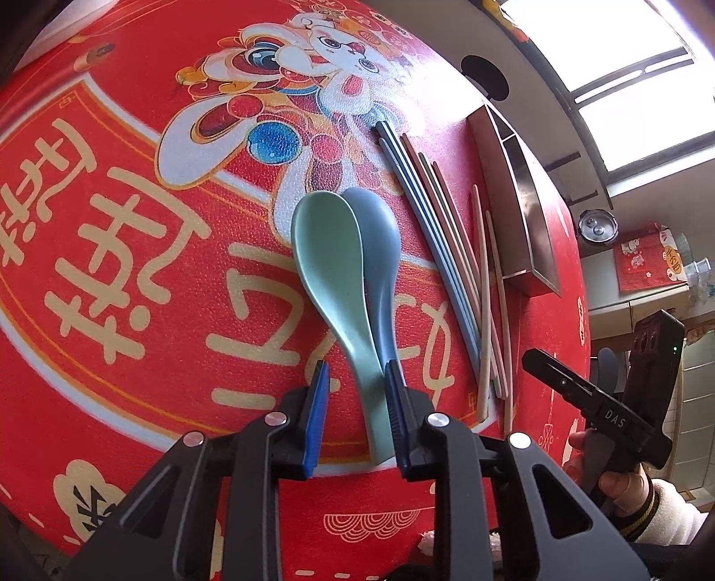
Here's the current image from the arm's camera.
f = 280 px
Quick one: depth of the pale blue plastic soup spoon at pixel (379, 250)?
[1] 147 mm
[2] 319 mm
[1]
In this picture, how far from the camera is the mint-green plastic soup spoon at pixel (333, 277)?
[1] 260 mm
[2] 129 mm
[2]
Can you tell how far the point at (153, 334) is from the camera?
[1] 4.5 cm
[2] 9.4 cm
[2]
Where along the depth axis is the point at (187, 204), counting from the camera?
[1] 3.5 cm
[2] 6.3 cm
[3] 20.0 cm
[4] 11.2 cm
[4]
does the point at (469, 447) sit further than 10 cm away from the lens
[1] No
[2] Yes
[1]
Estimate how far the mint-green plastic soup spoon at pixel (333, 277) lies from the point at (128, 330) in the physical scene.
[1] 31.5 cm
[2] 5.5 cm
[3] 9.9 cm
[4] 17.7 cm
[3]
